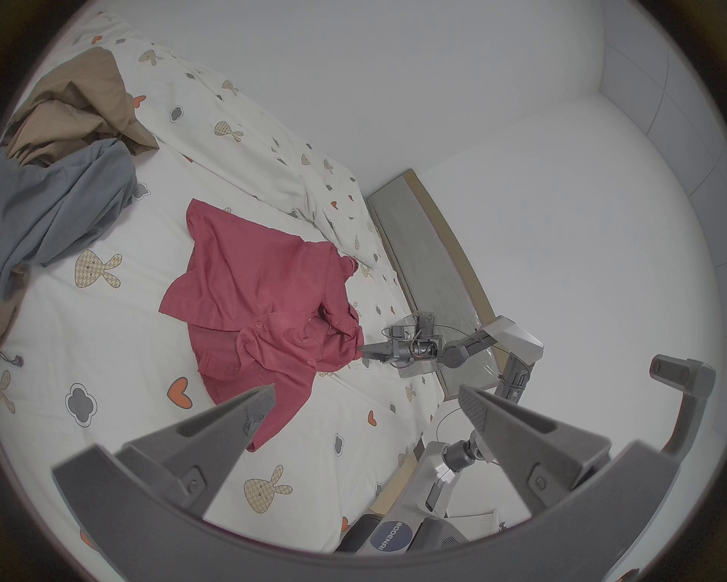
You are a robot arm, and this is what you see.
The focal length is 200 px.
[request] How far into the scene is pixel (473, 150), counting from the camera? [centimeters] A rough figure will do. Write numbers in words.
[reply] One hundred fifteen centimetres.
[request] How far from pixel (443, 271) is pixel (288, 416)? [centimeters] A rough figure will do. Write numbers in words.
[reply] One hundred four centimetres.
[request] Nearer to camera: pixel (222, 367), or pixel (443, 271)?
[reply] Pixel (222, 367).
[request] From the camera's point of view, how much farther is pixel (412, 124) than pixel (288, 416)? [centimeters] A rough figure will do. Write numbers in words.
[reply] Sixty-four centimetres.
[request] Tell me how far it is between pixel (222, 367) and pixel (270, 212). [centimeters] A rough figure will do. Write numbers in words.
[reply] Forty-three centimetres.
